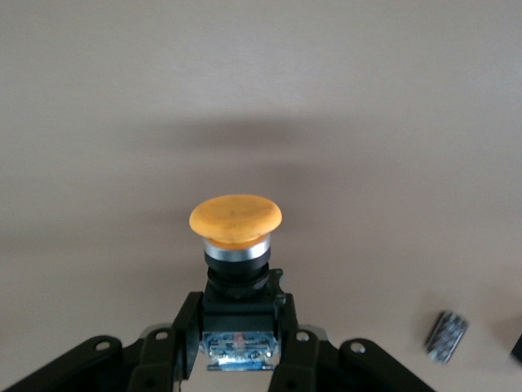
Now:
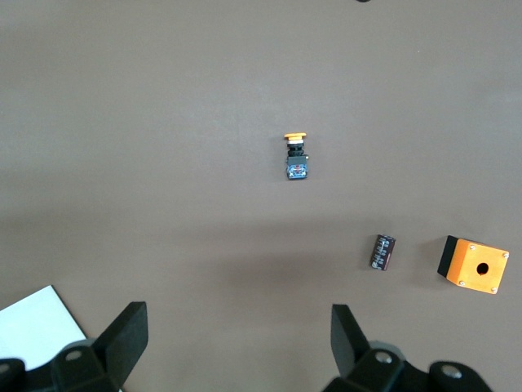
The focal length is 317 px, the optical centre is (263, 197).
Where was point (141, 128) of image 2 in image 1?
[81, 162]
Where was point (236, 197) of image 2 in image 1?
hidden
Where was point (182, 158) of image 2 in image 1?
[154, 209]
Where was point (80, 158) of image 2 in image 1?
out of view
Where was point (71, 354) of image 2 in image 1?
on the gripper
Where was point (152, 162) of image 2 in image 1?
[104, 215]
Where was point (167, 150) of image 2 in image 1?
[129, 198]
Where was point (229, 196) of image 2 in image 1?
hidden
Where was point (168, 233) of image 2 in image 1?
[139, 316]
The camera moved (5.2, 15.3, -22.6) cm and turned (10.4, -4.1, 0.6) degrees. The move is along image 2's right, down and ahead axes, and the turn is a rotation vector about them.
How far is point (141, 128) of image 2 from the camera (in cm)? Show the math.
In image 1: (81, 162)
Lens distortion: small
With the camera's turn undone = (81, 162) rotated by (-10.4, 4.1, -0.6) degrees = (110, 222)
Shift in y = 222 - 128 = 94 px
Pixels from centre = 222 - 197 = 25 px
Depth = (focal length * move down - pixels from centre * move ahead) / shift = (317 * 15.3 - 25 * (-22.6)) / 94 = (4850.1 - (-565)) / 94 = 5415.1 / 94 = 57.6 cm
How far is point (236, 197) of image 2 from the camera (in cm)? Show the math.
In image 1: hidden, so can't triangulate
Depth by eye: about 59.0 cm
